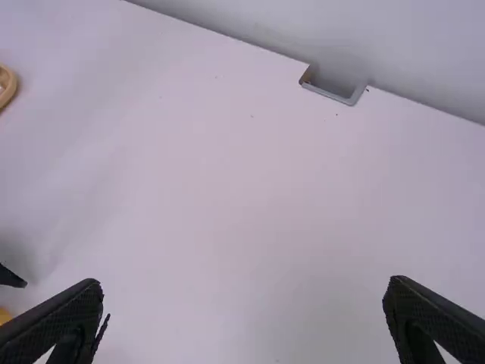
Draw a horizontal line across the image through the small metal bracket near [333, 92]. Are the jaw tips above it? No.
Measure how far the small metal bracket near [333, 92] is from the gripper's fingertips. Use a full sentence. The Euclidean distance from the gripper fingertips to the small metal bracket near [333, 92] is 275 mm.
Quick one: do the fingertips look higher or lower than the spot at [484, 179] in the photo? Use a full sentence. In the photo, the fingertips appear lower than the spot at [484, 179].
